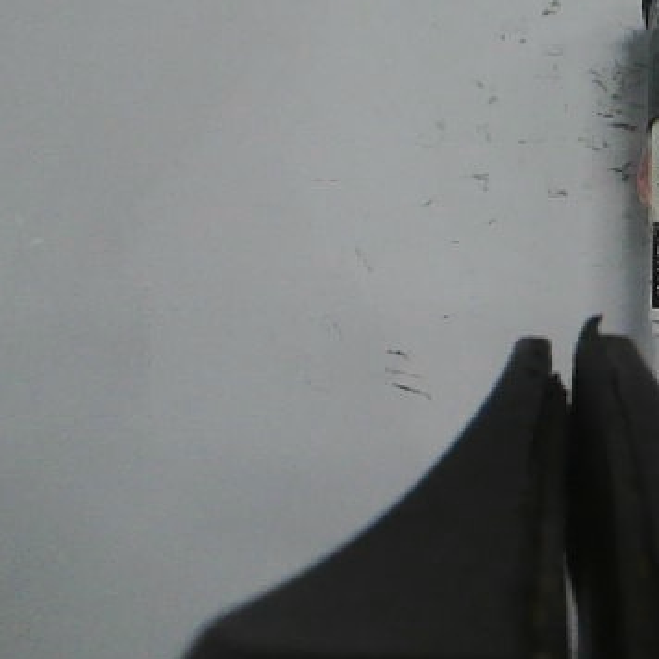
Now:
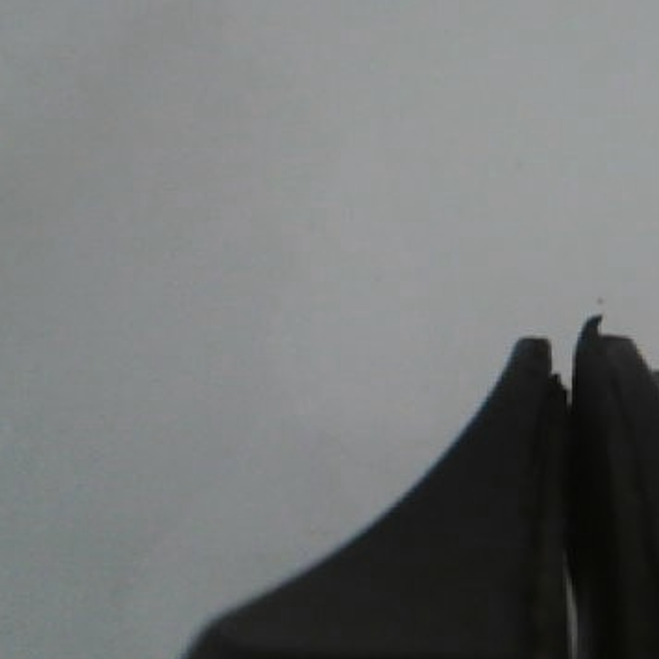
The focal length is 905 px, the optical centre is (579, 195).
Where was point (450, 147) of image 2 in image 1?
out of view
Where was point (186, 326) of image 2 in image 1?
out of view
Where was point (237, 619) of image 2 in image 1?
on the gripper
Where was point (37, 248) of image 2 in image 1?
out of view
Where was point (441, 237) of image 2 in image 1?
out of view
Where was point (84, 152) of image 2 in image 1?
out of view
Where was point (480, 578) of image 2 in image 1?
on the gripper
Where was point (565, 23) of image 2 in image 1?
out of view
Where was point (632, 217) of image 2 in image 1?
out of view
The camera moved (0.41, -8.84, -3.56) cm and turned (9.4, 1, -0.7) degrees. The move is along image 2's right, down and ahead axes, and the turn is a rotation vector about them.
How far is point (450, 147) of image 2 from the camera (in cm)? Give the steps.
Same point in image 1: out of view, so can't triangulate
Depth by eye ≈ 39.4 cm
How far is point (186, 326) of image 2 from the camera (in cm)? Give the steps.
Same point in image 1: out of view, so can't triangulate
Depth by eye ≈ 37.7 cm
